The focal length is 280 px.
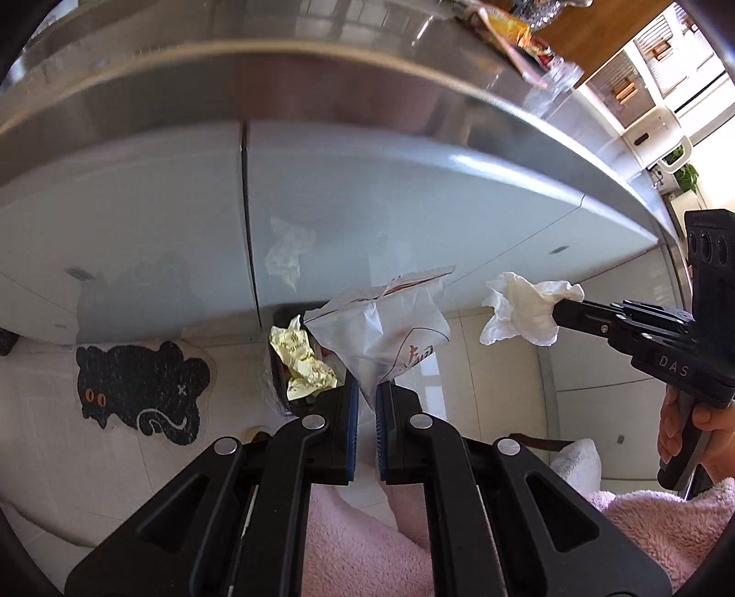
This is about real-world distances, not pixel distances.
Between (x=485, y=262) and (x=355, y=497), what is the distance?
2.612ft

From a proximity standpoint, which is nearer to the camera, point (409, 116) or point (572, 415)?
point (409, 116)

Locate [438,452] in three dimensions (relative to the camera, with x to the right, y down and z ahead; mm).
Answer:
(18, 41, 64)

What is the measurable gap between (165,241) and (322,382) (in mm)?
338

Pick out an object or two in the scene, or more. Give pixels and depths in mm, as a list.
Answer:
- floor bin (280,349): 433 mm

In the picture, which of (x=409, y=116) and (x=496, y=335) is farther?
(x=496, y=335)

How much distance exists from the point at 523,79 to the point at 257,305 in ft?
1.610

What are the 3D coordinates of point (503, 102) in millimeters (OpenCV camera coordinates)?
(71, -102, 111)

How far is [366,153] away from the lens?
16.4cm

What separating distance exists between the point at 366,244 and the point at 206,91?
244 millimetres

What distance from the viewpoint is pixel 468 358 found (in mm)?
1028

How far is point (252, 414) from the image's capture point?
72.2 cm

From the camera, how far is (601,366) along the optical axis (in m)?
0.818

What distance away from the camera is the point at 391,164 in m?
0.179

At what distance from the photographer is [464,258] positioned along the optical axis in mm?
414

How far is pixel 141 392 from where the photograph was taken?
0.609 metres

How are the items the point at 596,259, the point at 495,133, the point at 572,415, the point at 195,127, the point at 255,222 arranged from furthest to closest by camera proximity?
the point at 572,415 > the point at 596,259 > the point at 255,222 > the point at 495,133 > the point at 195,127

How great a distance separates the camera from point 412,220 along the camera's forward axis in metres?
0.269
